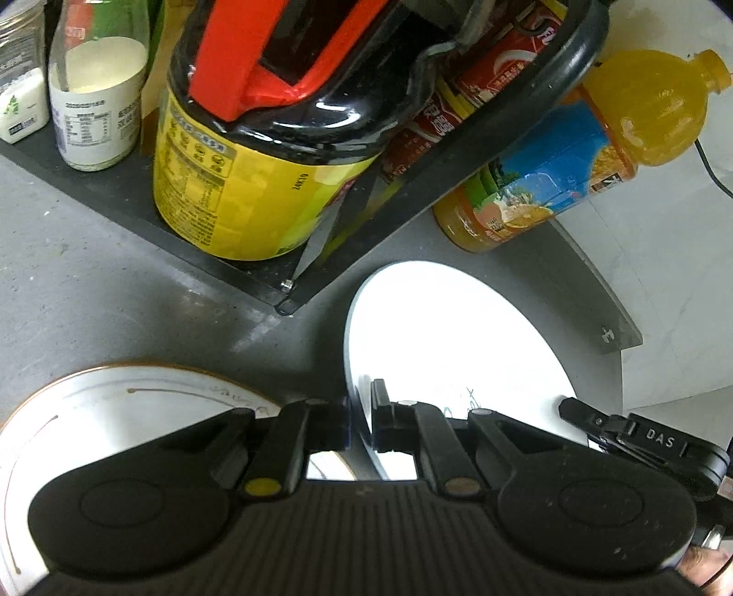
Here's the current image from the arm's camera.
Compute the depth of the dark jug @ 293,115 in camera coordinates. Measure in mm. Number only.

89

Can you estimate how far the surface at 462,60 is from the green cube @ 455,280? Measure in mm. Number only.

Not in the image.

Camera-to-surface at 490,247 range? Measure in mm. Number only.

279

